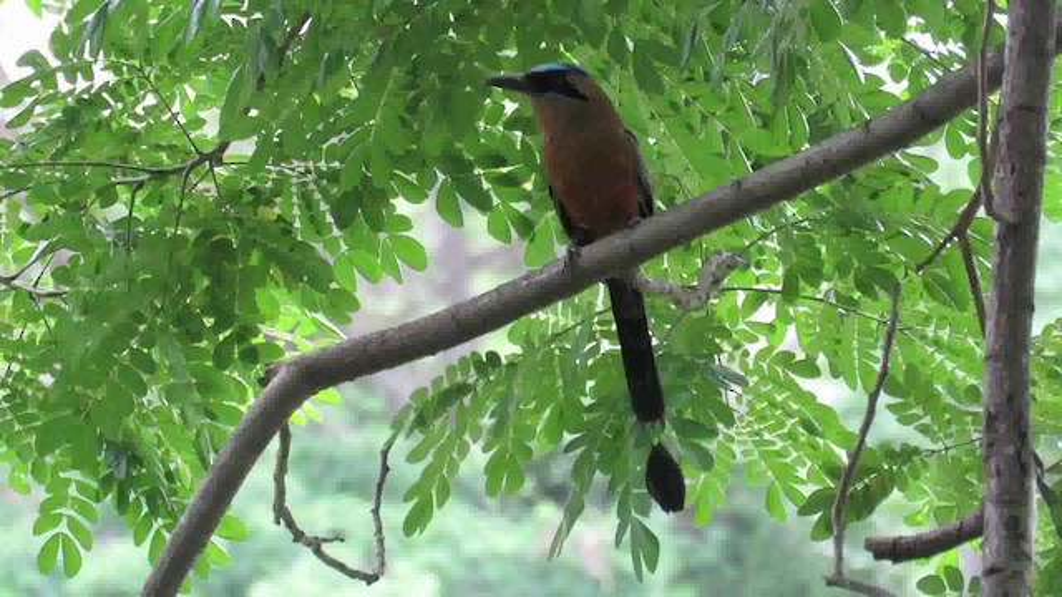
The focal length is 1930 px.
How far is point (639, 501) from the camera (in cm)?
150.1
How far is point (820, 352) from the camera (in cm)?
165.8
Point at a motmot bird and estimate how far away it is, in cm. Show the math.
Position in the image: (598, 213)
Edges: (558, 63), (681, 508)
Size in the image = √((681 - 558)² + (508 - 63)²) = 462 px
Real size ≈ 39.0 cm
Depth = focal length × real size / size in the image = 1930 × 39.0 / 462 = 162.9 cm
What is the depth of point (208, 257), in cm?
156.9
